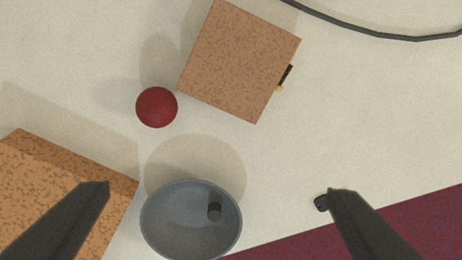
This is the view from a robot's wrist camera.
**How far past the fingertips, in the pointing direction, is the spot at (39, 208) in cm?**
about 19.6 centimetres

**How much more forward travel do the fingers need to be level with the cap at (214, 212) in cm?**
about 21.3 centimetres

**pointing line of jaws within 3 centimetres of the ball
Write 1 for yes and 0 for no.**
0

**Which is the shorter reach from the fingertips, the bolt or the box at (237, 61)?**
the box

**How deep is the ball relative to the fingertips, in the gripper's pointing direction in cm?**
about 19.3 centimetres

**Do we move right or left to line up with the bowl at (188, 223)?**
left

**From the wrist camera view, is the box at (36, 187) on the gripper's left side? Write 1 for yes and 0 for no.**
1

